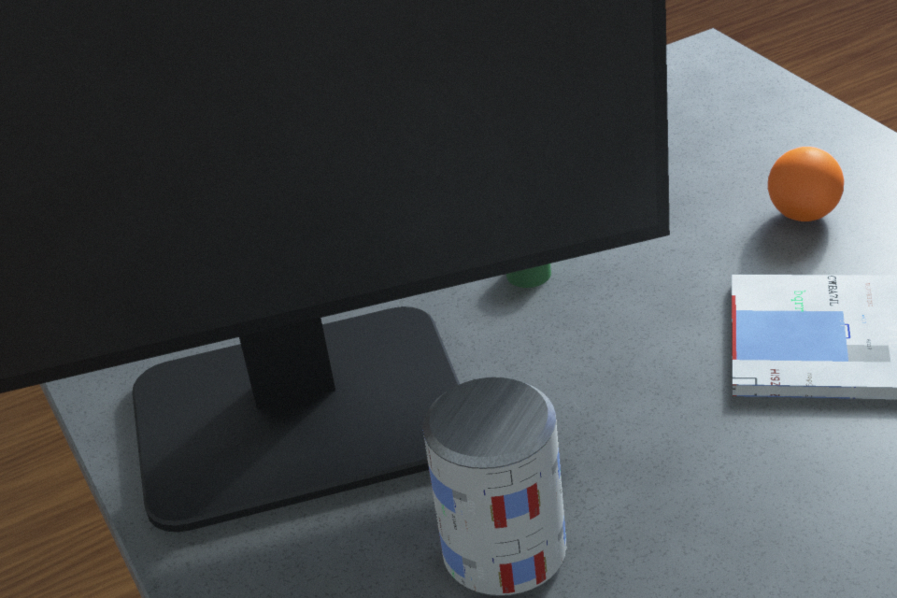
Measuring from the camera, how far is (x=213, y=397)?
3.207ft

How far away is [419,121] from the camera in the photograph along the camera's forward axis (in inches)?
33.67

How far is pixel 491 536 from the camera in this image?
0.785 meters

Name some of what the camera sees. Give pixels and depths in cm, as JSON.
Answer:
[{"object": "can", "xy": [496, 485], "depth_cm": 76.1}, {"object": "ball", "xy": [805, 184], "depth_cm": 105.0}]

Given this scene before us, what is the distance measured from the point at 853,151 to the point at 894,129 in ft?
5.640

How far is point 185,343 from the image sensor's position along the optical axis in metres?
0.905

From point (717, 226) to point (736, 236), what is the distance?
20 millimetres

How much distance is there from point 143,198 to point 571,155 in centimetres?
26.7

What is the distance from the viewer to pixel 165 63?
0.794 meters

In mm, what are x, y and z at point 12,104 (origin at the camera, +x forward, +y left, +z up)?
(786, 242, 108)

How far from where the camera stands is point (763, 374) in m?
0.935

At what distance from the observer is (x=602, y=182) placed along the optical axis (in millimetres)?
914

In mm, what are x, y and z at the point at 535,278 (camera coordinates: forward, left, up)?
(1053, -65, 15)

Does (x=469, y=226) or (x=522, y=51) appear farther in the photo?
(x=469, y=226)

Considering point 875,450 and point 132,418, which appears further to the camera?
point 132,418

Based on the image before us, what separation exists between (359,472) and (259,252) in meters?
0.154

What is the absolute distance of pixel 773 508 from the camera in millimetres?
852

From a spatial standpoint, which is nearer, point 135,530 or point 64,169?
point 64,169
